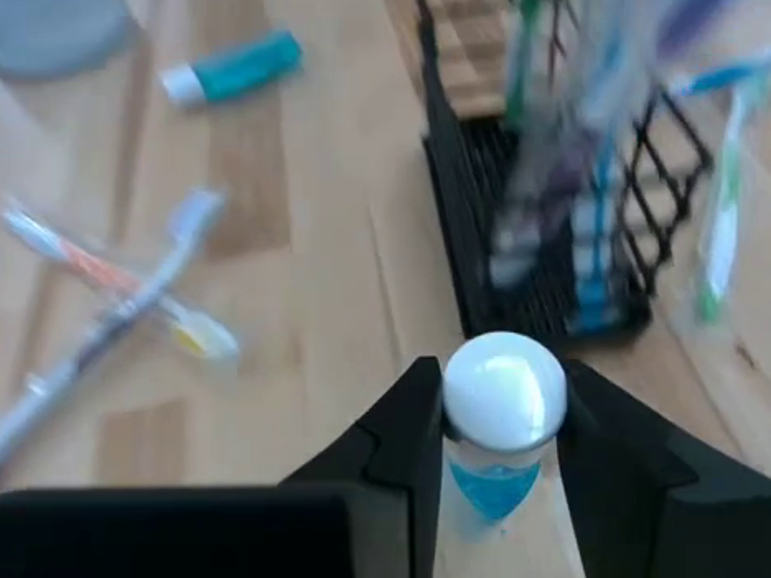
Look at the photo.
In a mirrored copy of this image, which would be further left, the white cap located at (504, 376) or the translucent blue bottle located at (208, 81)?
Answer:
The white cap.
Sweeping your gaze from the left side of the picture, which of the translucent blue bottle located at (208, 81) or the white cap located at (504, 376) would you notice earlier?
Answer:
The translucent blue bottle.
